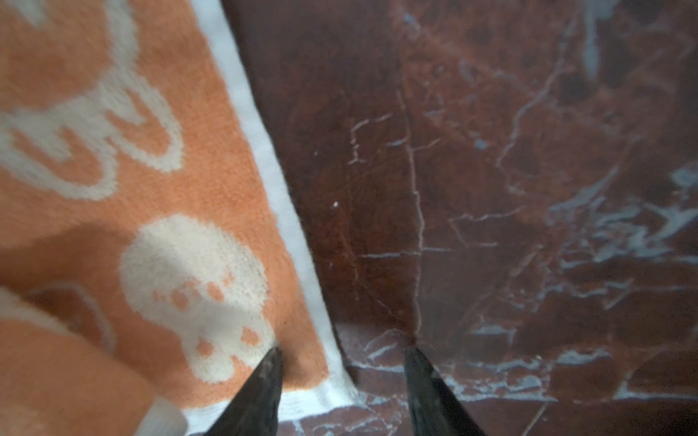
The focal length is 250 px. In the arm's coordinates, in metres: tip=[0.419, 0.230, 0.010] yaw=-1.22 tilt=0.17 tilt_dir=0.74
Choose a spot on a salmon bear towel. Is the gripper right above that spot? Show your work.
Salmon bear towel: pixel (153, 246)
Where the gripper would land: (338, 355)
Error right in the image: about -0.063 m
Error up in the image: about 0.042 m
Image right, in the arm's axes = (cos(yaw), sin(yaw)) = (cos(-1.22), sin(-1.22)) = (0.344, -0.939)
Image up, in the arm's axes = (-sin(yaw), cos(yaw)) = (0.939, 0.344)
Move = error right * image right + error up * image up = -0.063 * (0.344, -0.939) + 0.042 * (0.939, 0.344) = (0.018, 0.074) m
Target = tip + move = (0.419, 0.230) + (0.018, 0.074) = (0.437, 0.304) m
Distance to move = sqrt(0.018^2 + 0.074^2) = 0.076 m
Lined up (within 0.02 m)? 0.076 >= 0.02, so no
